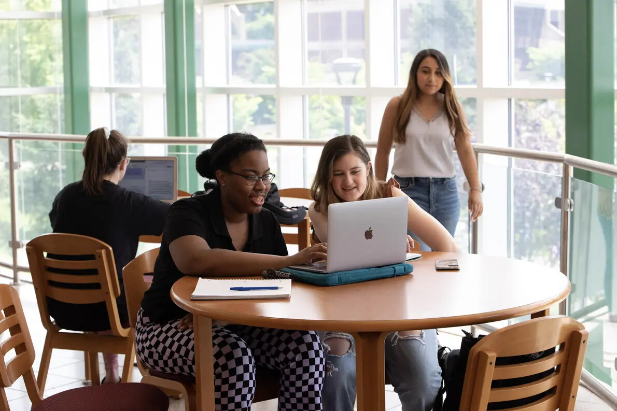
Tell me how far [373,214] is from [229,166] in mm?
718

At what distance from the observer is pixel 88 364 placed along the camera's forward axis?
21.3ft

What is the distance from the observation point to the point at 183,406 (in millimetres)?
5748

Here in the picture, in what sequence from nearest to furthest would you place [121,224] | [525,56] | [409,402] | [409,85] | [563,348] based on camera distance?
[563,348] → [409,402] → [121,224] → [409,85] → [525,56]

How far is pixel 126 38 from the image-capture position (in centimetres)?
1475

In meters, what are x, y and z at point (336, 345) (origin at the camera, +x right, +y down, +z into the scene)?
(0.09, 0.45, 4.25)

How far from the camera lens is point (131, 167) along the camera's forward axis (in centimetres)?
748

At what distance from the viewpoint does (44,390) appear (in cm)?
602

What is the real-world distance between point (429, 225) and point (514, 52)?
5271mm

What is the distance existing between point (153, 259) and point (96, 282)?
0.58 m

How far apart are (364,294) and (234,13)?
10.0 m

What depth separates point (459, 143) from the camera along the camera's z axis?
697cm

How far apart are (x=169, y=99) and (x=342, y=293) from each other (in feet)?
30.6

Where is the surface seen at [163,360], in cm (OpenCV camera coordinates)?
(-45, 48, 408)

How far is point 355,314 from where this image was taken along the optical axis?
332 centimetres

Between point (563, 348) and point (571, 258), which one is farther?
point (571, 258)

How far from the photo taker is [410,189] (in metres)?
6.97

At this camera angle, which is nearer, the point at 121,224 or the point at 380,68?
the point at 121,224

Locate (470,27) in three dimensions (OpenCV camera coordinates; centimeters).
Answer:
(127, -139, 1026)

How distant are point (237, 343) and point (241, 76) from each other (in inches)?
383

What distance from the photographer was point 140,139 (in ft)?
30.4

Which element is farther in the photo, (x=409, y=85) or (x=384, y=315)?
(x=409, y=85)

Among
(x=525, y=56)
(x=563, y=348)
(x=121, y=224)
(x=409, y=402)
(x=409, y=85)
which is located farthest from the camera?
(x=525, y=56)
